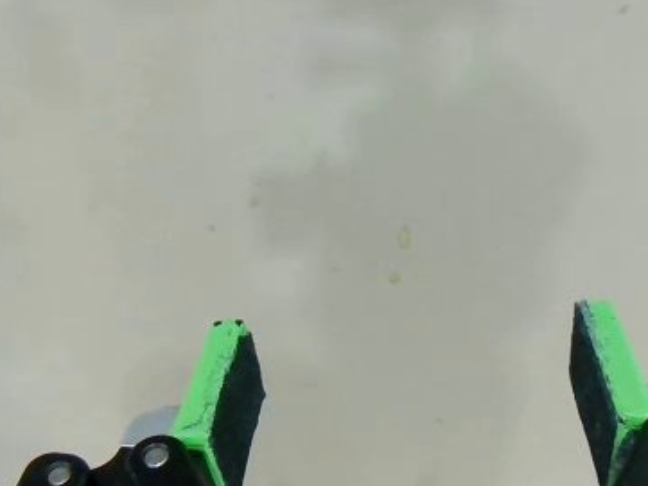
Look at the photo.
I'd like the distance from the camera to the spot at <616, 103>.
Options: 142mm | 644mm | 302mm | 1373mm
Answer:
302mm
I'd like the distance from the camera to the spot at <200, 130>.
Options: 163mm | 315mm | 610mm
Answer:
315mm
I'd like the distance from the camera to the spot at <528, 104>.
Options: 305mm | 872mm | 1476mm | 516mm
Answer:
305mm
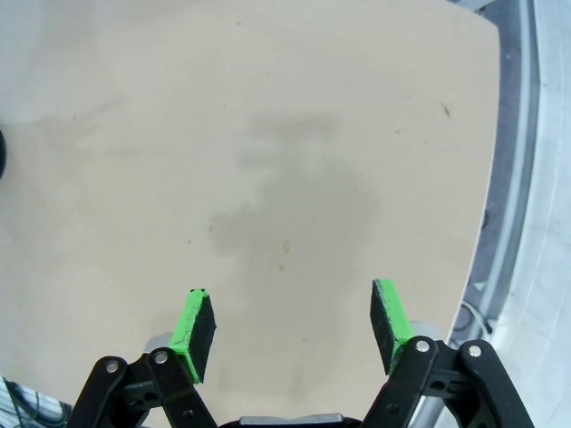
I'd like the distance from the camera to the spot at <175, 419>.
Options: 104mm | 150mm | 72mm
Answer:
72mm
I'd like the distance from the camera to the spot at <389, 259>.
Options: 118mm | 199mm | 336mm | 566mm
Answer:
336mm
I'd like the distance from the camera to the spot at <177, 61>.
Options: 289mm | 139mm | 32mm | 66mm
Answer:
289mm
